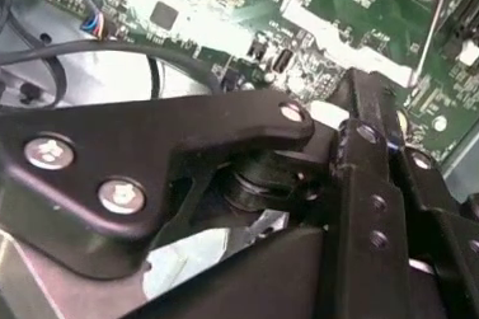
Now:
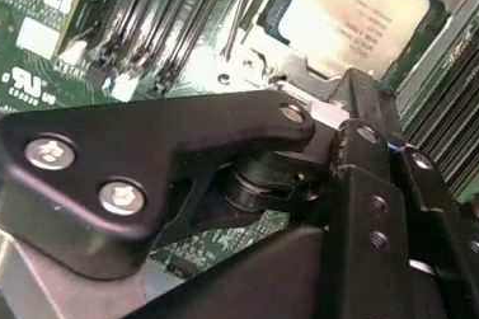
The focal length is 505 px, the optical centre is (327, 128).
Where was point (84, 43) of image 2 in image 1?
out of view
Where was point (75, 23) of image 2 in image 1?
out of view
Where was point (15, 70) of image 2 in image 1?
out of view
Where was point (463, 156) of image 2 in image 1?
out of view
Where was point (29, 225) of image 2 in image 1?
on the gripper
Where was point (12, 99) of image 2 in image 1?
out of view
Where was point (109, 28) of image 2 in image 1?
out of view
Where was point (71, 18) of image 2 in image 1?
out of view
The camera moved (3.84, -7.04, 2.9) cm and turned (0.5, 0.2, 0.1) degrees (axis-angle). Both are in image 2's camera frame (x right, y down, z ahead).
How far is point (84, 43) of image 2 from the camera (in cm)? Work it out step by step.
In image 1: out of view, so can't triangulate
Estimated depth ≈ 17.4 cm
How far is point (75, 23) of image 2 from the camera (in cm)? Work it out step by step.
In image 1: out of view, so can't triangulate
Estimated depth ≈ 15.8 cm
